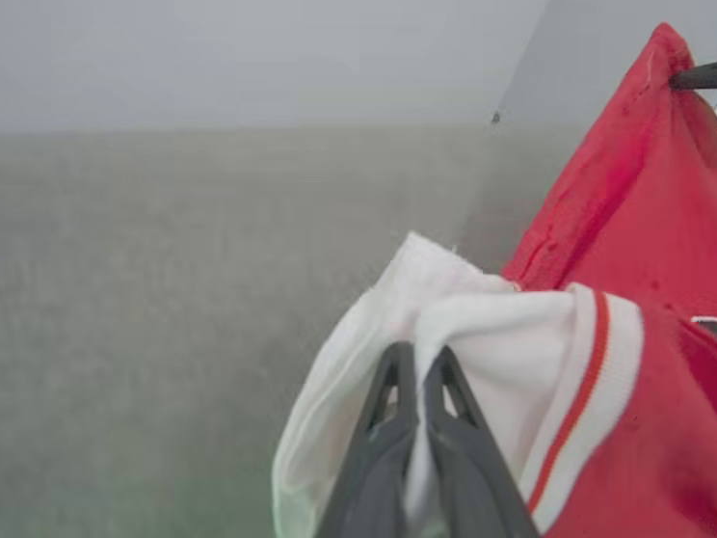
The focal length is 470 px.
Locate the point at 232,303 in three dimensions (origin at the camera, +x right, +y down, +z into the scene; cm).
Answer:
(-5.7, 1.6, 22.9)

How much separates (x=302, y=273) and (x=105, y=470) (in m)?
0.122

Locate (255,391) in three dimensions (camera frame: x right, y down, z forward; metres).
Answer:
(-0.041, 0.049, 0.195)

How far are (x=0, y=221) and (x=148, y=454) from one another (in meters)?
0.147

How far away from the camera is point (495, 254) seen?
29.8cm

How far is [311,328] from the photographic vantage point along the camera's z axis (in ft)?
0.740

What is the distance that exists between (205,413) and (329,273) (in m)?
0.097

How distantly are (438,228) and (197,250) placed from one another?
0.148m

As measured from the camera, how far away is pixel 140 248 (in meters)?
0.244

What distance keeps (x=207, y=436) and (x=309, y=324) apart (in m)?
0.068

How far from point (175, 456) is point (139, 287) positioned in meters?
0.087

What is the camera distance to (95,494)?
158 mm

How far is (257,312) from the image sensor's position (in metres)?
0.227

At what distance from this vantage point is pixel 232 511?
16.0cm

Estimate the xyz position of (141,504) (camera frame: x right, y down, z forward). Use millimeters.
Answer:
(-69, 76, 158)

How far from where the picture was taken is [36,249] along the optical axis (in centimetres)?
23.3

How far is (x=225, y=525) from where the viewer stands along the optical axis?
157mm

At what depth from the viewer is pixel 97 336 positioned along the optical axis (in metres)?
0.203
